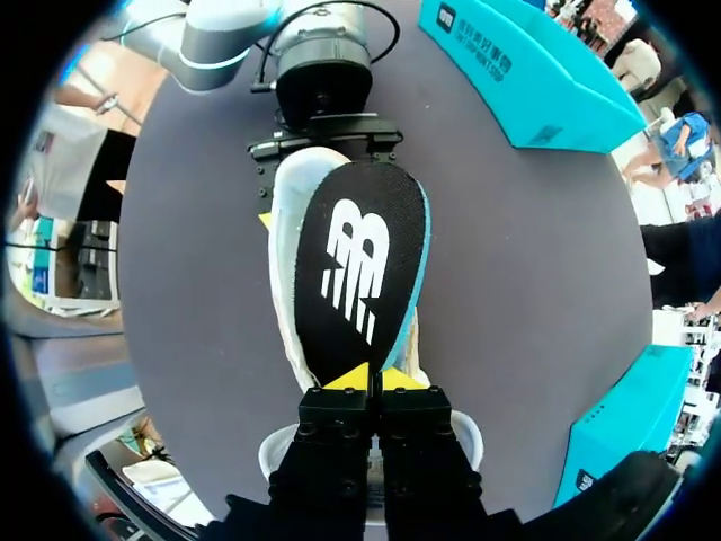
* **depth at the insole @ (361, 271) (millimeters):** 106
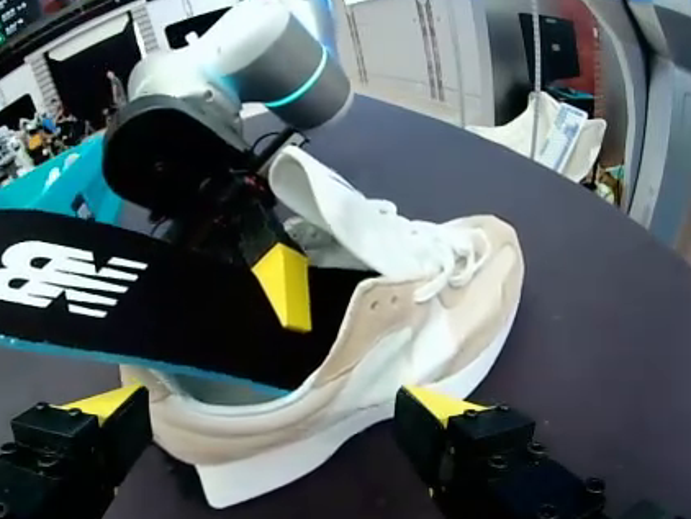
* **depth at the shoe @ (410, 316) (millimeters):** 152
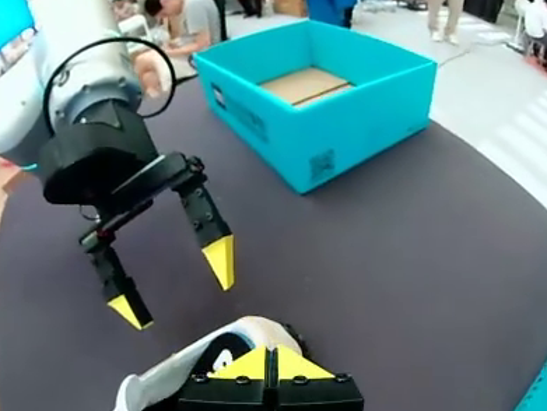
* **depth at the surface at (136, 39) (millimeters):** 222
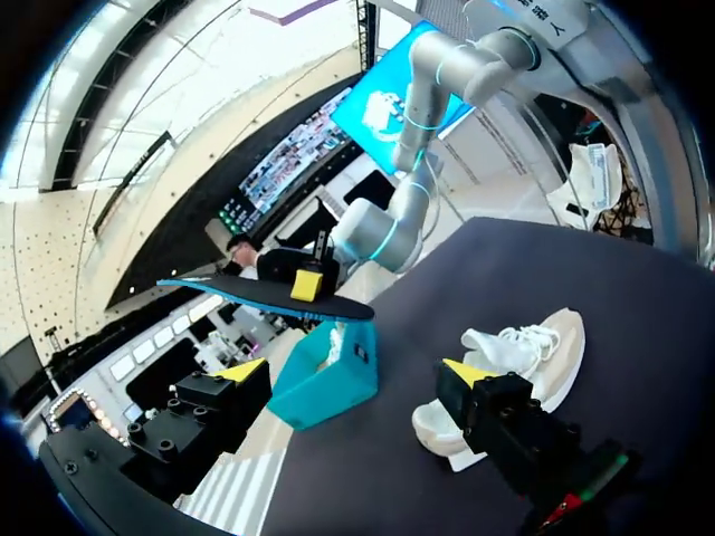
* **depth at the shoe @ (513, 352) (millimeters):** 209
